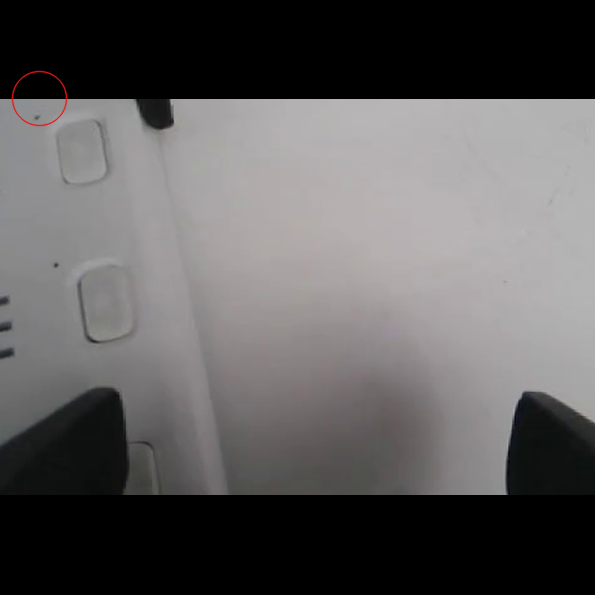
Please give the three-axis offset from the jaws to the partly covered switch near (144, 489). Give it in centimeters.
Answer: left 3.7 centimetres, down 1.2 centimetres, forward 1.0 centimetres
